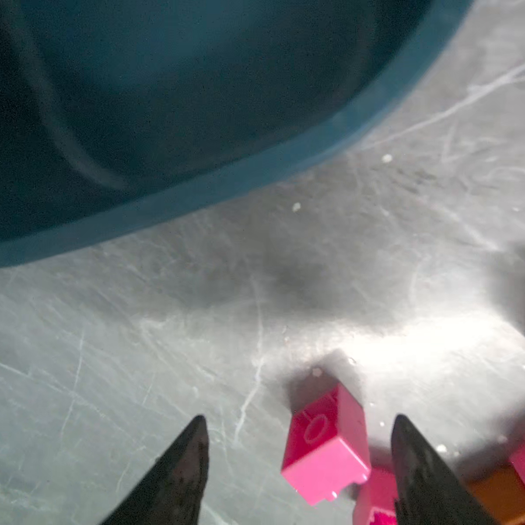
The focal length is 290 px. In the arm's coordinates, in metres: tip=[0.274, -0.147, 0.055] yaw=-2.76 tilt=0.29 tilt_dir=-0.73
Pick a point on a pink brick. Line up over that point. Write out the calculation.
Pink brick: at (326, 449)
Spot straight below the gripper: (318, 357)
Offset right in the image ≈ 0.006 m
Offset up in the image ≈ -0.017 m
Image right, in the arm's axes = (cos(yaw), sin(yaw)) = (cos(-2.76), sin(-2.76)) = (-0.928, -0.372)
Image up, in the arm's axes = (-sin(yaw), cos(yaw)) = (0.372, -0.928)
Move = offset right * image right + offset up * image up = 0.006 * (-0.928, -0.372) + (-0.017) * (0.372, -0.928) = (-0.012, 0.014) m
New position = tip + move = (0.274, -0.147) + (-0.012, 0.014) = (0.262, -0.133) m
Distance to move = sqrt((-0.012)^2 + 0.014^2) = 0.018 m
Lined up already (within 0.02 m)? 0.018 < 0.02, so yes
